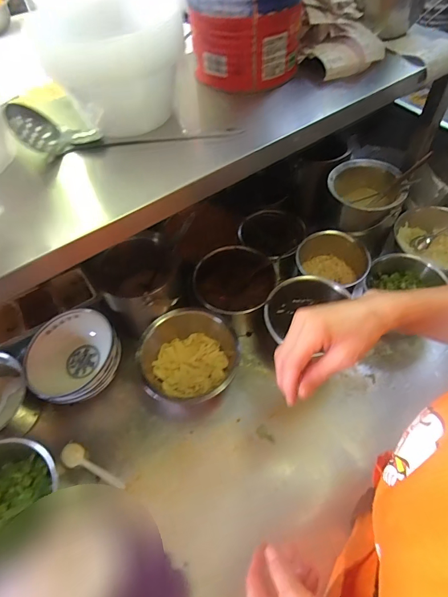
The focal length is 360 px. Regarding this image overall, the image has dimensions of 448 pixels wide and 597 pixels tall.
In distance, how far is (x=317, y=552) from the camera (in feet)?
1.761

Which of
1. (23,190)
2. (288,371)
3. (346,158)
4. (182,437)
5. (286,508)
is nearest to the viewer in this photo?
(288,371)

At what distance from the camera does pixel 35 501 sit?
511 millimetres

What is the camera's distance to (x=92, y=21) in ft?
1.576

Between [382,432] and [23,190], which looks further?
[382,432]

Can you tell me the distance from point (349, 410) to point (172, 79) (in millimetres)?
577

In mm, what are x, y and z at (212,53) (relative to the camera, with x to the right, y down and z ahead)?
(-15, -319, 465)

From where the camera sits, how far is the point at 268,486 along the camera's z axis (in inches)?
22.02

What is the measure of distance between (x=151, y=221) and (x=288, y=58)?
0.985 feet

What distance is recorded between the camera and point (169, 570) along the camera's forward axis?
1.607 feet

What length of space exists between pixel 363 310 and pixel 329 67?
1.147 feet

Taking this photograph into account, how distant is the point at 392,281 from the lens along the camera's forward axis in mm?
700

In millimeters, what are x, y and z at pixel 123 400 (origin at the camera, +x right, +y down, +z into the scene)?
(-184, 187, 655)

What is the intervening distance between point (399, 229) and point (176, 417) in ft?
1.937

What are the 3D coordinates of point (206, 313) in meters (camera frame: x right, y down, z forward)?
(-0.031, 0.026, 0.643)

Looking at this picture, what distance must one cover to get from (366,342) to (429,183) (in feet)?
1.762

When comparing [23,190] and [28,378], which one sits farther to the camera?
[28,378]

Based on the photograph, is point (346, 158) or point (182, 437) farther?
point (346, 158)

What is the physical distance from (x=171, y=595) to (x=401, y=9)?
89.0 cm

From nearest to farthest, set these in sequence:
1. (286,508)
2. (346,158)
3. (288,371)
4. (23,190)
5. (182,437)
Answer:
(288,371)
(23,190)
(286,508)
(182,437)
(346,158)

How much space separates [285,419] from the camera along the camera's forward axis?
626mm

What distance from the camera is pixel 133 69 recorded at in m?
0.370

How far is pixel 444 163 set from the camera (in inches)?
28.51
